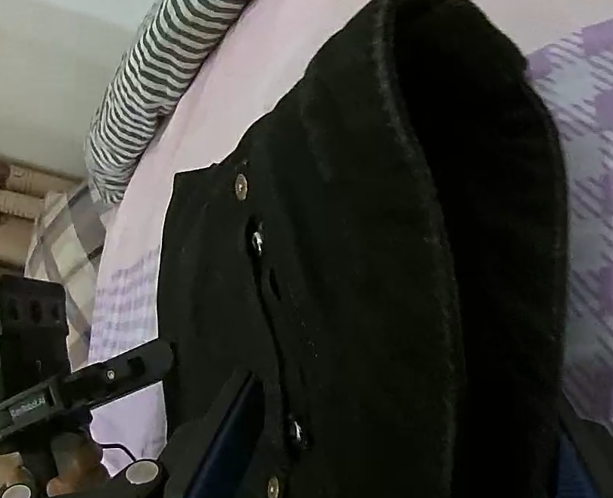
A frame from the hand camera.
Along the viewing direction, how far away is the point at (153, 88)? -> Around 542 millimeters.
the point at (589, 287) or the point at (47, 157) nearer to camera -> The point at (589, 287).
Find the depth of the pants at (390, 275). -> Around 89 millimeters.
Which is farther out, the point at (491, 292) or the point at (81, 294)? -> The point at (81, 294).
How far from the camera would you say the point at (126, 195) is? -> Around 739 millimeters.
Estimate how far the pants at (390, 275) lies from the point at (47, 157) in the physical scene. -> Around 1298 millimeters.
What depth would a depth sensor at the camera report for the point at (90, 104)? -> Around 900 millimeters.
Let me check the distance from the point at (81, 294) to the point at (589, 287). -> Around 948 millimeters.
